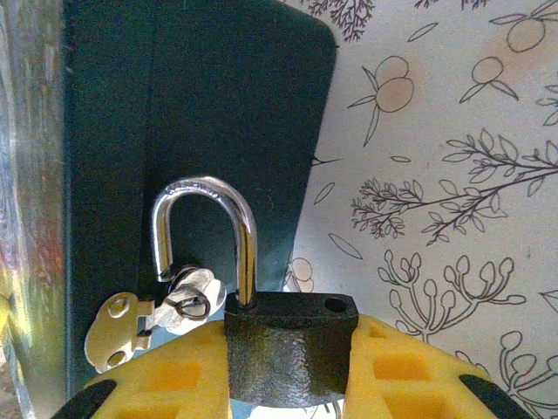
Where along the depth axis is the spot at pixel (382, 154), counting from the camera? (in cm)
roughly 9.8 centimetres
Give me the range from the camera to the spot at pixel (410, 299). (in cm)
roughly 9.6 centimetres
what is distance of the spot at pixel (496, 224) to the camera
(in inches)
roughly 3.1 inches
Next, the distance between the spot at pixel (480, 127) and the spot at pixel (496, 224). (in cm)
roughly 2.3 centimetres
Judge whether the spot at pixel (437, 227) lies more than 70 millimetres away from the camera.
yes
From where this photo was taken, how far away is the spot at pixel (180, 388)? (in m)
roughly 0.070 metres
